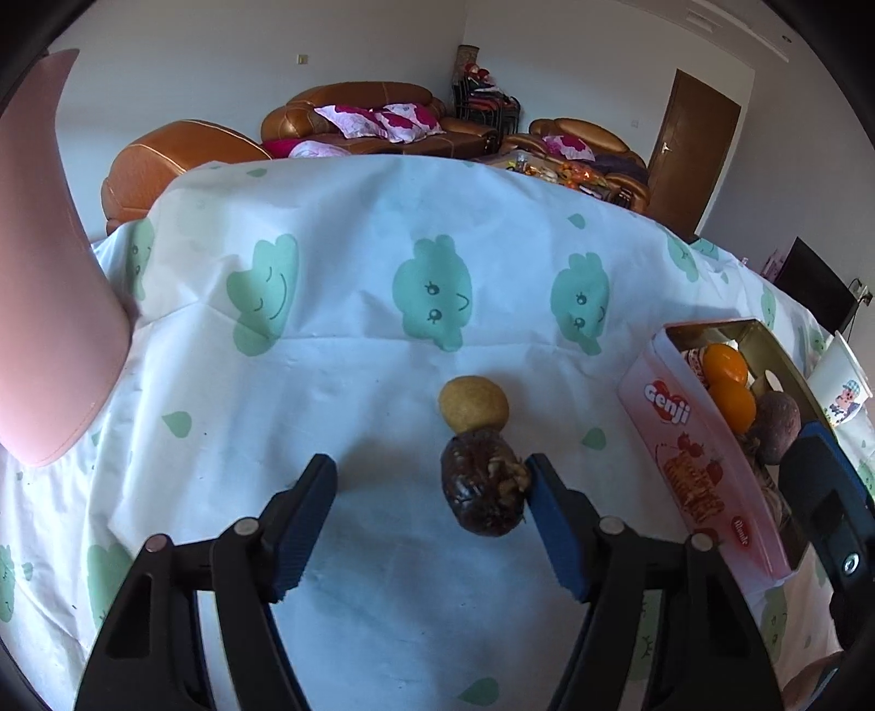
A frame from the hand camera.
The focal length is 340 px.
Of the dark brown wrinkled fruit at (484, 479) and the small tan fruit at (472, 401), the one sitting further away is the small tan fruit.
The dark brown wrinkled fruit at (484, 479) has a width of 2.6 centimetres.
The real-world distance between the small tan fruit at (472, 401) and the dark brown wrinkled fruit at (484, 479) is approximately 3.9 centimetres.
